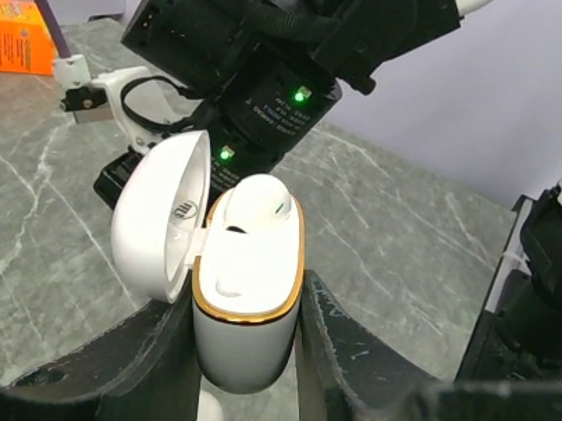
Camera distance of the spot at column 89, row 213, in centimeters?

About 50.4 cm.

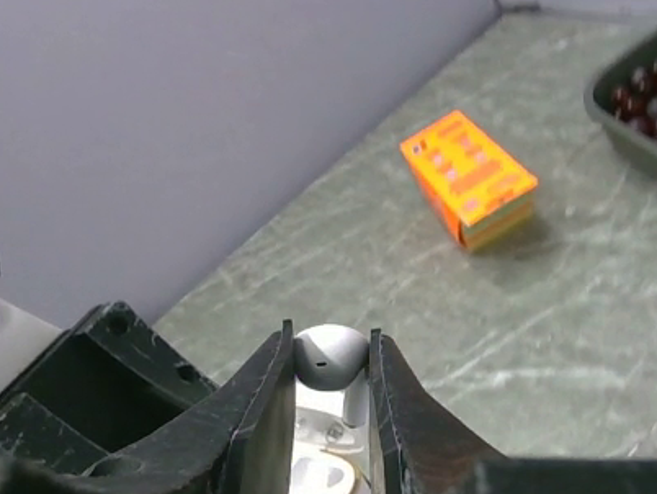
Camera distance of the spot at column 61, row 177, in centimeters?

About 68.5 cm.

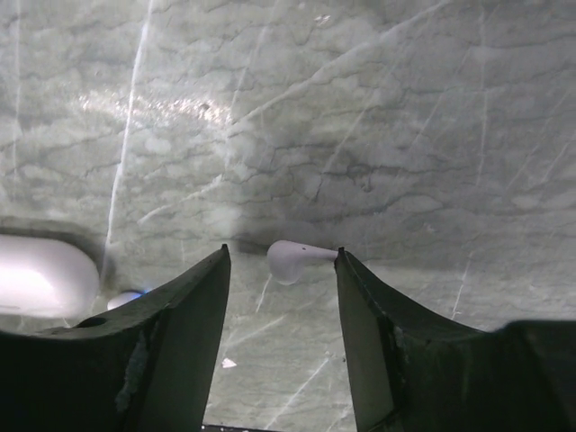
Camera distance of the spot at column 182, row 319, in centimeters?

About 8.7 cm.

